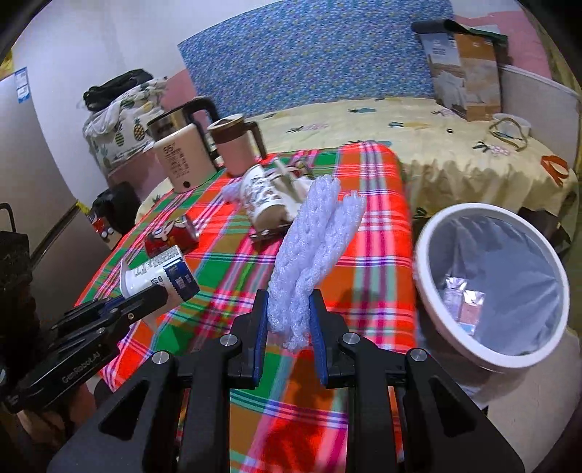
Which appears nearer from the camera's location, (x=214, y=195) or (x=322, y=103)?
(x=214, y=195)

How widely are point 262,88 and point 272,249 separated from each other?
1.415 metres

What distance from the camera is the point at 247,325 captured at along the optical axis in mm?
88

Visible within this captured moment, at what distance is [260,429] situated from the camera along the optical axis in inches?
5.13

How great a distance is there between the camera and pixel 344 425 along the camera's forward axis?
12.1cm

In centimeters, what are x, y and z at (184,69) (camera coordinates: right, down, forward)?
(-73.3, -126.5, 116.0)

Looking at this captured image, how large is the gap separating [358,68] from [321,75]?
245mm

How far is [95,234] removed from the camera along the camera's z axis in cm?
69.1

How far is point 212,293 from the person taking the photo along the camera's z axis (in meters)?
0.256

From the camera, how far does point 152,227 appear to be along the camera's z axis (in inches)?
17.11

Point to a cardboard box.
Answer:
(462, 69)

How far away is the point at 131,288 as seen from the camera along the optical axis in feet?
0.489

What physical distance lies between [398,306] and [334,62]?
4.801 feet

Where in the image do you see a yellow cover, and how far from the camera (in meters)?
[437,146], 0.536 meters

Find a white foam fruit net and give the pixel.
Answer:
(313, 240)

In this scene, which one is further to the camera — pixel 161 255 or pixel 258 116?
pixel 258 116

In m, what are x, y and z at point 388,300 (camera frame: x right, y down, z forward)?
(0.098, 0.055, 0.188)

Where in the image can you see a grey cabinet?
[29,175]

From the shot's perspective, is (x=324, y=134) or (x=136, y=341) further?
(x=324, y=134)

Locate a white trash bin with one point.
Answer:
[491, 284]

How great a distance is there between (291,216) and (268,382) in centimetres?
19.9

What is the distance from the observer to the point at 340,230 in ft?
0.403
